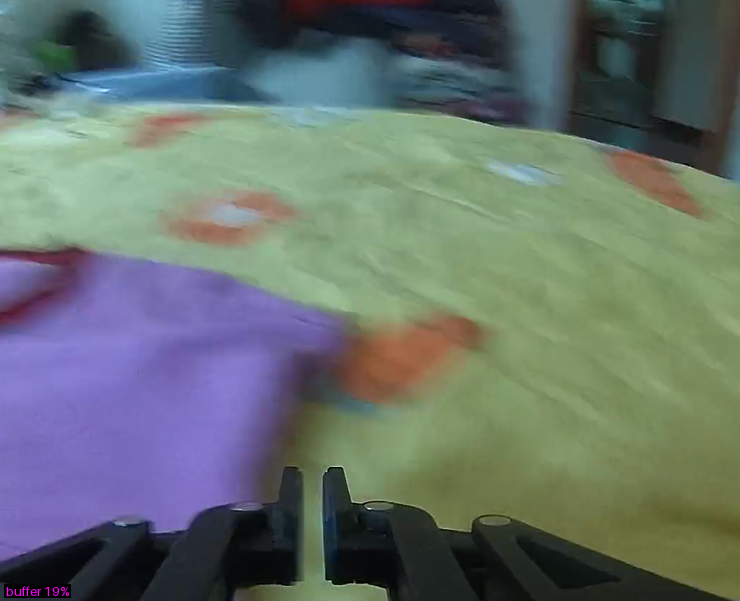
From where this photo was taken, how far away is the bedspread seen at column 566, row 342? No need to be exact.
10 inches.
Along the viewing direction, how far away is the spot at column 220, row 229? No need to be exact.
15 inches.
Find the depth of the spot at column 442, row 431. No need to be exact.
8 inches.
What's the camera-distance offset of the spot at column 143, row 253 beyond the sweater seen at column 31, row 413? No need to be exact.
5 inches.
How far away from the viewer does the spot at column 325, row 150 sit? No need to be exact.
20 inches.
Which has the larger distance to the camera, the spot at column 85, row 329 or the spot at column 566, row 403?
The spot at column 85, row 329.
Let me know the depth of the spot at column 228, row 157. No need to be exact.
20 inches.
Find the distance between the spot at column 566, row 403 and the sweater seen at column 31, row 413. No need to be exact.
10 inches.
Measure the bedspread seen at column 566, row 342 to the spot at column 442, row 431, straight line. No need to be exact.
4 inches.
